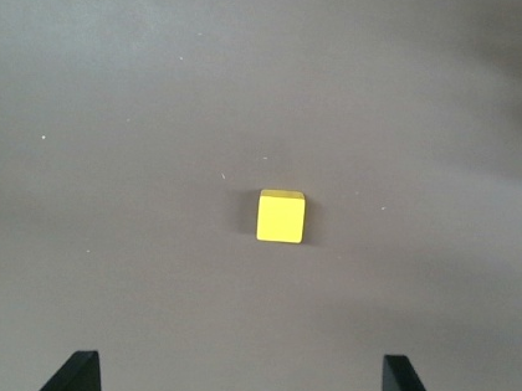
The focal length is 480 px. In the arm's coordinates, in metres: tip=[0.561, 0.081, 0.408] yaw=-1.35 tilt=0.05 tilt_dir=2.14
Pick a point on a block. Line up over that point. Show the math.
Block: pixel (281, 207)
Spot straight below the gripper: (281, 202)
Offset right in the picture ≈ 0.000 m
Offset up in the picture ≈ -0.005 m
Picture right, in the arm's axes = (cos(yaw), sin(yaw)) = (cos(-1.35), sin(-1.35)) = (0.219, -0.976)
Picture up, in the arm's axes = (-sin(yaw), cos(yaw)) = (0.976, 0.219)
Move = offset right · picture right + offset up · picture up = 0.000 · (0.219, -0.976) + (-0.005) · (0.976, 0.219) = (-0.005, -0.001) m
Goal = tip + move = (0.561, 0.081) + (-0.005, -0.001) = (0.556, 0.080) m
Length of the move = √((-0.005)² + (-0.001)²) = 0.005 m
Already lined up (within 0.02 m)? 0.005 < 0.02, so yes
